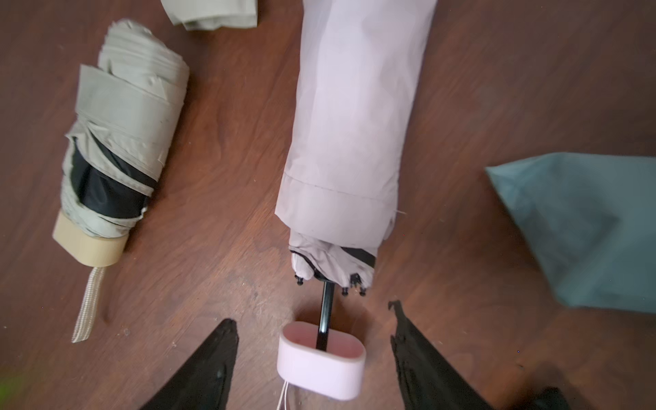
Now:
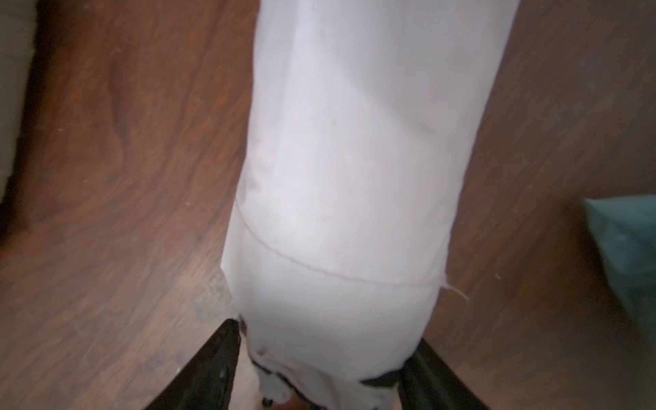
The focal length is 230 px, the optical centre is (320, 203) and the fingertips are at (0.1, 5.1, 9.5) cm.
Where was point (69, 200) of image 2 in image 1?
[190, 181]
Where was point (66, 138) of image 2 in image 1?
[192, 147]
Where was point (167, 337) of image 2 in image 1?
[238, 261]
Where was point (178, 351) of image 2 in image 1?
[244, 271]
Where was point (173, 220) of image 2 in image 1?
[245, 190]
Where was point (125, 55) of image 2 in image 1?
[226, 103]
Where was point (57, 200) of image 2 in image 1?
[183, 181]
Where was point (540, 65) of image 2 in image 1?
[455, 93]
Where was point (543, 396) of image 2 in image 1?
[483, 304]
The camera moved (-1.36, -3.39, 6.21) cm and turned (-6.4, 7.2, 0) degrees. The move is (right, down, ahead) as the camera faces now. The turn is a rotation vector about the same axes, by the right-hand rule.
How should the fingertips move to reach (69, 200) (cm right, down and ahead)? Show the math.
Match in image 1: (190, 181)
Lens distortion: small
With the camera's turn undone = (190, 181) rotated by (6.4, -7.2, 0) degrees = (146, 152)
Disparity in x = 146 - 69 = 77 px
Pixels from centre = 146 - 320 = -174 px
Depth = (focal length · move right - pixels from centre · move ahead) / disparity = (230 · (-1.36) - (-174) · 6.21) / 77 = (-312.8 - (-1080.54)) / 77 = 767.74 / 77 = 10.0 cm
Right of the camera = (x - centre x) · depth / focal length = (69 - 320) · 10.0 / 230 = -10.9 cm
Down from the camera = (y - centre y) · depth / focal length = (200 - 203) · 10.0 / 230 = -0.1 cm
From the fingertips = (right, down, depth) - fingertips = (-10.9, -0.1, 10.0) - (0.1, 5.1, 9.5) = (-11.0, -5.2, 0.5) cm
Between the fingers? no
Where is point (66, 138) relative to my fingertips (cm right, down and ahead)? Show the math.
Match in image 1: (192, 147)
Lens distortion: small
With the camera's turn undone = (192, 147) rotated by (6.4, -7.2, 0) degrees = (145, 113)
Disparity in x = 145 - 66 = 79 px
Pixels from centre = 145 - 320 = -175 px
Depth = (focal length · move right - pixels from centre · move ahead) / disparity = (230 · (-1.36) - (-175) · 6.21) / 79 = (-312.8 - (-1086.75)) / 79 = 773.95 / 79 = 9.8 cm
Right of the camera ≈ -10.9 cm
Down from the camera ≈ -2.6 cm
From the fingertips = (right, down, depth) - fingertips = (-10.9, -2.6, 9.8) - (0.1, 5.1, 9.5) = (-11.0, -7.7, 0.3) cm
Between the fingers? no
